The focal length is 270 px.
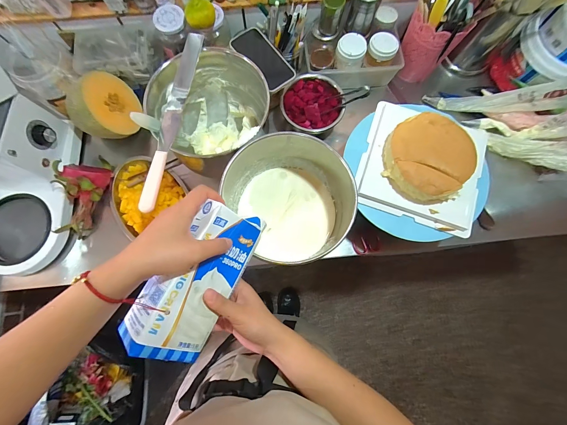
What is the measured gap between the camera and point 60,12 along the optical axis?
62.4 cm

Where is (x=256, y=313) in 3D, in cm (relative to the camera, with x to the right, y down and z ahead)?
(-3.7, 13.7, 36.4)

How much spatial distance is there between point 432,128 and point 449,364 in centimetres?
132.9

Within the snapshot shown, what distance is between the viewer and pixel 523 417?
1388 mm

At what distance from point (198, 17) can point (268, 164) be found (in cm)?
34.8

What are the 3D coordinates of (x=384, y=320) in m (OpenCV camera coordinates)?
(0.505, 0.541, 1.346)

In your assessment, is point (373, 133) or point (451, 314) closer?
point (373, 133)

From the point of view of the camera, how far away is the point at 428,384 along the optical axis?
51.58 inches

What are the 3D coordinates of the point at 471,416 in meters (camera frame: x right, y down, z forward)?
(0.882, 0.960, 1.263)

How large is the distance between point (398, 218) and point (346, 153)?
17.1 centimetres

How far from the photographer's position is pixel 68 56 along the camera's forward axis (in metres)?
0.643

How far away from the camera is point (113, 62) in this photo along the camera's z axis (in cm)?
67.5

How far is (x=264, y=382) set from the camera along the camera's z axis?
1.217 ft

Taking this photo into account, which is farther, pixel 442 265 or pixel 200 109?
pixel 442 265

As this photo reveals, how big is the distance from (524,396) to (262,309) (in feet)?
6.061

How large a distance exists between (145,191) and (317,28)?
57.3 centimetres

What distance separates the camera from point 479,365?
131.1 centimetres

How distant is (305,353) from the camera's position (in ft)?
1.182

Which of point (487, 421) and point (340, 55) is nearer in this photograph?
point (340, 55)

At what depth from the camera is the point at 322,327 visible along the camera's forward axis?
1336 millimetres

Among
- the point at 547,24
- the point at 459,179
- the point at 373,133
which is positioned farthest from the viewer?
the point at 547,24

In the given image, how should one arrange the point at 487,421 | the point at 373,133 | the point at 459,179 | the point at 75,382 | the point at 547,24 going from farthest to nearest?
the point at 487,421
the point at 75,382
the point at 547,24
the point at 373,133
the point at 459,179

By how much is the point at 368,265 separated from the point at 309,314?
1.280 feet
